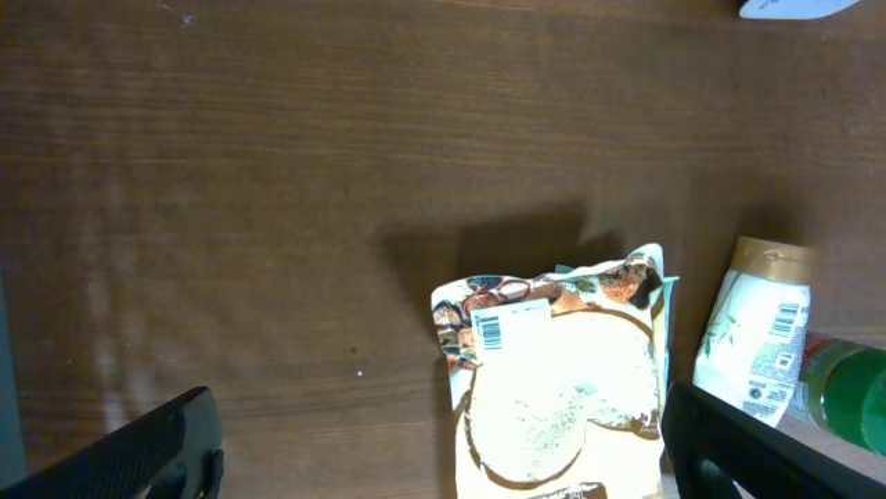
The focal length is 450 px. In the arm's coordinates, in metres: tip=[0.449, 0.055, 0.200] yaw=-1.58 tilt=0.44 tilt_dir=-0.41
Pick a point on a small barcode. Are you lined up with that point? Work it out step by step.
Small barcode: pixel (490, 327)
Going straight down, the gripper lands at: (386, 283)
Gap right in the image ≈ 0.063 m
Gap up in the image ≈ -0.024 m
Image right, in the arm's axes = (cos(yaw), sin(yaw)) = (cos(-1.58), sin(-1.58)) = (-0.009, -1.000)
Image up, in the arm's axes = (-sin(yaw), cos(yaw)) = (1.000, -0.009)
Move = gap right * image right + gap up * image up = 0.063 * (-0.009, -1.000) + (-0.024) * (1.000, -0.009) = (-0.025, -0.063) m
Target = tip + move = (0.449, 0.055) + (-0.025, -0.063) = (0.424, -0.008) m
Length of the move = sqrt((-0.025)^2 + (-0.063)^2) = 0.068 m
Lined up (within 0.02 m)? 0.068 >= 0.02, so no
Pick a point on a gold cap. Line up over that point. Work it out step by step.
Gold cap: pixel (780, 262)
Going straight down, the gripper lands at: (386, 283)
Gap right in the image ≈ 0.264 m
Gap up in the image ≈ 0.016 m
Image right, in the arm's axes = (cos(yaw), sin(yaw)) = (cos(-1.58), sin(-1.58)) = (-0.009, -1.000)
Image up, in the arm's axes = (-sin(yaw), cos(yaw)) = (1.000, -0.009)
Move = gap right * image right + gap up * image up = 0.264 * (-0.009, -1.000) + 0.016 * (1.000, -0.009) = (0.014, -0.264) m
Target = tip + move = (0.449, 0.055) + (0.014, -0.264) = (0.463, -0.209) m
Length of the move = sqrt(0.014^2 + (-0.264)^2) = 0.264 m
Already lined up (within 0.02 m)? 0.264 >= 0.02, so no
